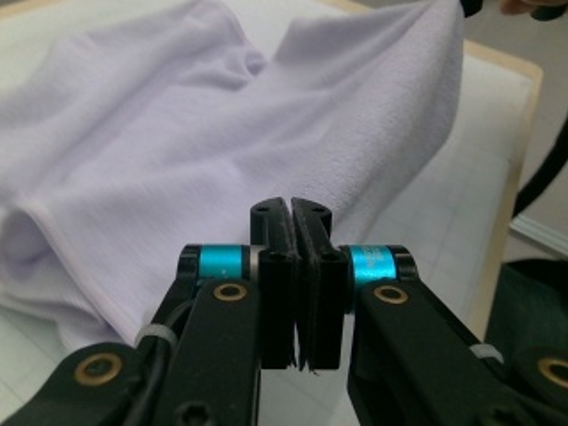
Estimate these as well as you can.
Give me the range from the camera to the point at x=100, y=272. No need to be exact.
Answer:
roughly 19 cm
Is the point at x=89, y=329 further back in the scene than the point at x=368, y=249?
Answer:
yes
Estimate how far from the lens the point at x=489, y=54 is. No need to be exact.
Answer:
roughly 51 cm
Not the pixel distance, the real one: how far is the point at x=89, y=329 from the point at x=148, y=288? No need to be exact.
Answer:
roughly 3 cm
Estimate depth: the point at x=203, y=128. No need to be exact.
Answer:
roughly 29 cm
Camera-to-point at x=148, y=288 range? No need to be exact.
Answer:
roughly 20 cm
